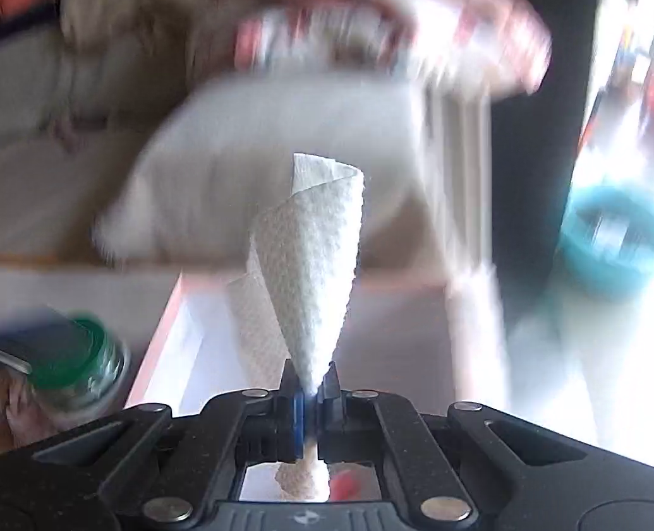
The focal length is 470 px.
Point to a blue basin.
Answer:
(610,238)

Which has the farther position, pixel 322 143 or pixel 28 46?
pixel 28 46

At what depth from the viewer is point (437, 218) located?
0.35 metres

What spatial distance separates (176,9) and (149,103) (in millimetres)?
240

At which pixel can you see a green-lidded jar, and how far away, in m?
(79, 364), 0.268 m

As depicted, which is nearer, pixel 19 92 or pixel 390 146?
pixel 390 146

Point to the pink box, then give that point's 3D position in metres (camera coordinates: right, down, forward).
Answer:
(174, 333), at (-0.110, 0.049, 0.328)

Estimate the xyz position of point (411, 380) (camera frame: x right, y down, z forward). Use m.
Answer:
(0.062, 0.083, 0.334)

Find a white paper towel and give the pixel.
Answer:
(313, 263)

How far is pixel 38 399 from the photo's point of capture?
26.3cm

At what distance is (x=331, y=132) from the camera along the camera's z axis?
369mm

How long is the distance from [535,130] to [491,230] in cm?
26.1

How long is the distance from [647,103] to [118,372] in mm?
2787

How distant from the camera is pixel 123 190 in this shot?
1.316ft

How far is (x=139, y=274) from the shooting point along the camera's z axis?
1.462 feet

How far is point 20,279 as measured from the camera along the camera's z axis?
46.1 centimetres

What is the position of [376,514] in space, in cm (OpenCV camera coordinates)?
(0.7, 3.3, 5.6)

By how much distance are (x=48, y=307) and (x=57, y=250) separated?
0.23 metres

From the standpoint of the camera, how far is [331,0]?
45.7 cm

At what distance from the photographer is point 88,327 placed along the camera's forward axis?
11.53 inches
